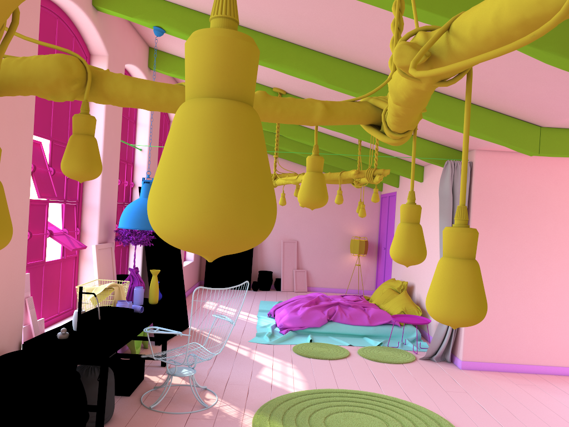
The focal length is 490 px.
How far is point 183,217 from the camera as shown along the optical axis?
1.13 ft

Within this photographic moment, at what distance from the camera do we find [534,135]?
485cm

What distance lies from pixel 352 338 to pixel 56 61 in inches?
285

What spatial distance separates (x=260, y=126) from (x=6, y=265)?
378 cm

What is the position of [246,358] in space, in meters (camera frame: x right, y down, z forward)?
(-0.50, 1.83, 6.49)

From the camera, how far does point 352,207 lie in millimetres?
12572

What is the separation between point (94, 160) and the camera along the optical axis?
50.1 inches

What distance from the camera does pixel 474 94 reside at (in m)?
4.60

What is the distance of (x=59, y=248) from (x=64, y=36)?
7.20 ft

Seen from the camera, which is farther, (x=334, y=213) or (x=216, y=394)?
(x=334, y=213)

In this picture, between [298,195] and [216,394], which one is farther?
[216,394]

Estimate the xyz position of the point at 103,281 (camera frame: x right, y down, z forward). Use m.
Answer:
(-1.97, 0.67, 5.36)

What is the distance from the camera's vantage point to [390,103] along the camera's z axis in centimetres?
113

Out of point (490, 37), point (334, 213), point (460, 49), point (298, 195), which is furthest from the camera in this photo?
point (334, 213)

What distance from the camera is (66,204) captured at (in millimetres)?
5044

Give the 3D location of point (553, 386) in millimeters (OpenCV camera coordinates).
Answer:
(3321, 2062, 6091)

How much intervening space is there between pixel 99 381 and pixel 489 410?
388 centimetres

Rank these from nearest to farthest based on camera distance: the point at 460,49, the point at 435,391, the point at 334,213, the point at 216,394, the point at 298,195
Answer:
the point at 460,49 < the point at 298,195 < the point at 216,394 < the point at 435,391 < the point at 334,213

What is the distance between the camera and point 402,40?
0.85 metres

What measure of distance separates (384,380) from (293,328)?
7.45 feet

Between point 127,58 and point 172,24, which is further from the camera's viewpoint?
point 127,58

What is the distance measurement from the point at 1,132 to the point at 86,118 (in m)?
2.60

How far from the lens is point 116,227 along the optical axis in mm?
6484
